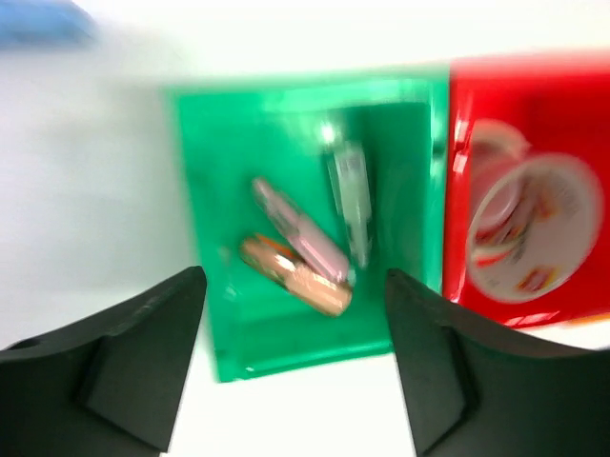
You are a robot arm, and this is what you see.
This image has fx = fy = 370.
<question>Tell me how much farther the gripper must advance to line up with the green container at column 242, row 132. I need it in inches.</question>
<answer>4.2 in.</answer>
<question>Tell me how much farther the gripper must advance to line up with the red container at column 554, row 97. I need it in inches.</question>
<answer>5.5 in.</answer>
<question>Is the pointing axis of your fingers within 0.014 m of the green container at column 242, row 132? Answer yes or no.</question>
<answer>No.</answer>
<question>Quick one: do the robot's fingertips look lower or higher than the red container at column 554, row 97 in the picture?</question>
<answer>Lower.</answer>
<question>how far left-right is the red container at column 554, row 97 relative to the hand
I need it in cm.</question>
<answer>16.7 cm to the right.</answer>
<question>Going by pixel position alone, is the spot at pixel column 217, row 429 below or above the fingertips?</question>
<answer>Below.</answer>
